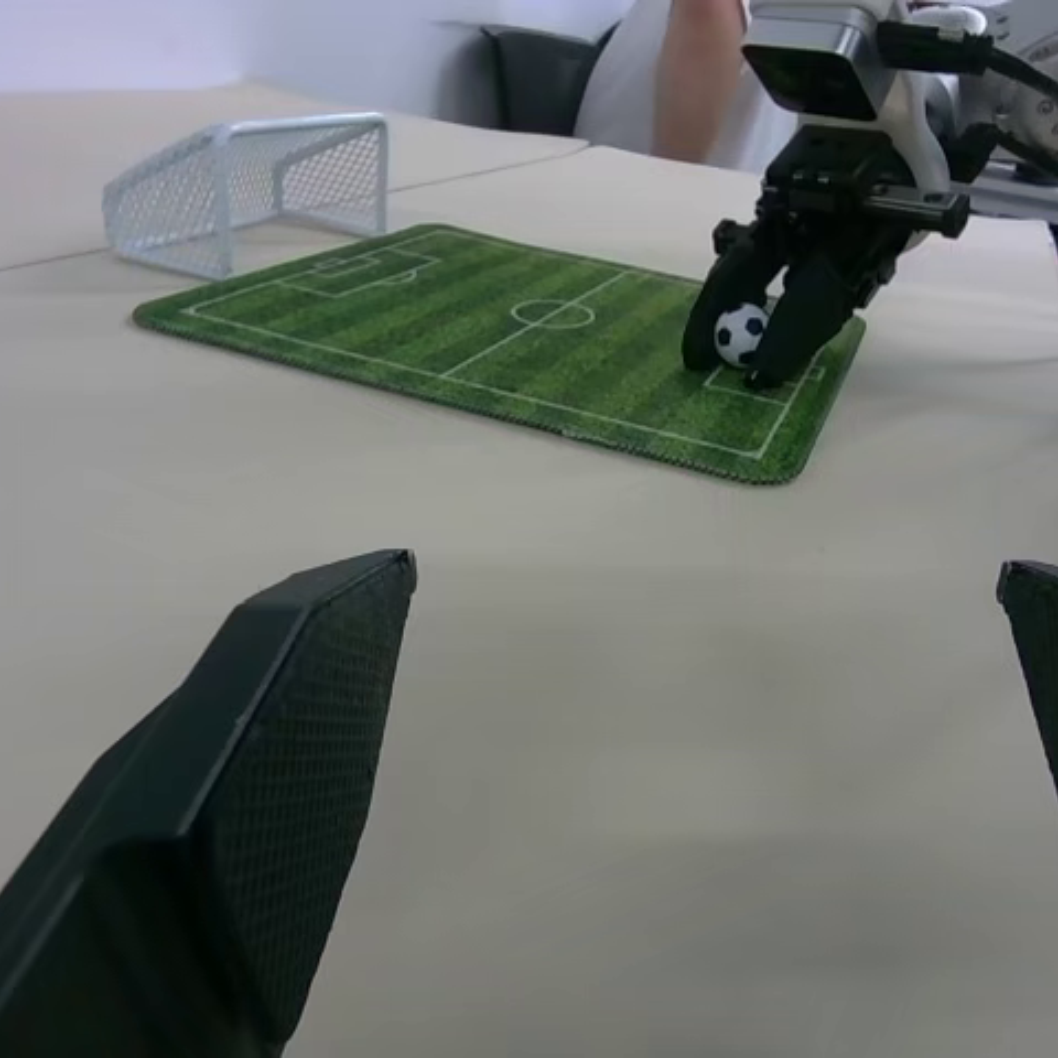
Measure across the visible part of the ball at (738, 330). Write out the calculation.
Physical size: about 2.2 cm
Edge pixels: (724, 360), (751, 304)
Apparent size = sqrt((751 - 724)^2 + (360 - 304)^2) = 62 px
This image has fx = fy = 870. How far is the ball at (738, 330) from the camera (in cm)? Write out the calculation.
Distance = focal length * physical size / apparent size = 870 * 2.2 / 62 = 30.9 cm
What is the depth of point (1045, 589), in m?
0.092
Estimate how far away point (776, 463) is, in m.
0.252
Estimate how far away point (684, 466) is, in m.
0.246
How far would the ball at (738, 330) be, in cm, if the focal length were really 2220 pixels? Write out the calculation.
Distance = focal length * physical size / apparent size = 2220 * 2.2 / 62 = 78.8 cm
